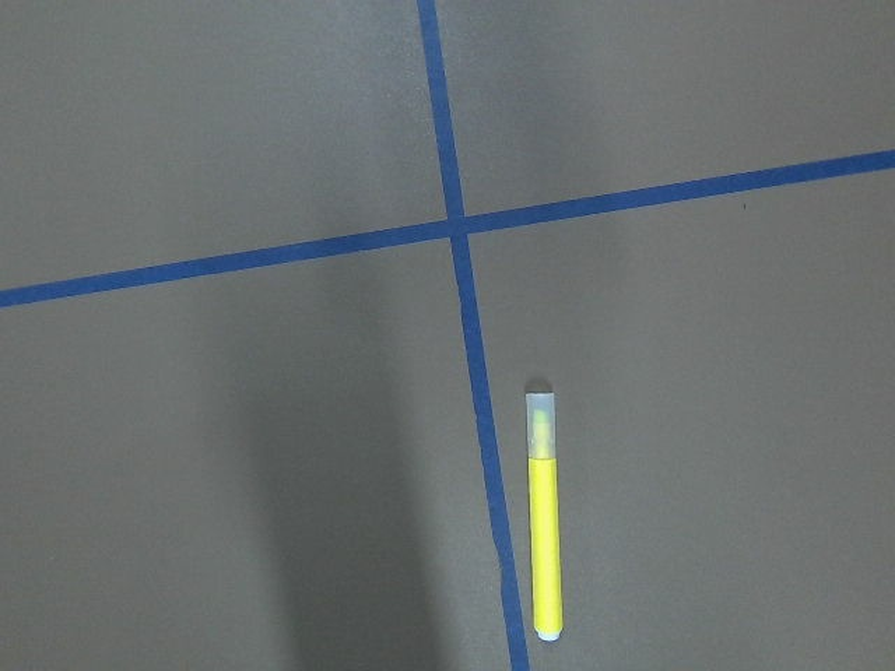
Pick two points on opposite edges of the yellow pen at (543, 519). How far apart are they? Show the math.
Physical size ≈ 14.0 cm
Edges: (539, 389), (548, 641)
Apparent size = √((548 − 539)² + (641 − 389)²) = 252 px
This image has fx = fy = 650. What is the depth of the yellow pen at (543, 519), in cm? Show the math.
Depth = focal length × physical size ÷ apparent size = 650 × 14.0 ÷ 252 = 36.1 cm
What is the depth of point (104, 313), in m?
0.383
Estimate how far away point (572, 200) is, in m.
0.365
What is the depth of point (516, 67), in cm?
36.8
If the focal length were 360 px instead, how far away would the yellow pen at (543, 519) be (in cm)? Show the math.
Depth = focal length × physical size ÷ apparent size = 360 × 14.0 ÷ 252 = 20.0 cm
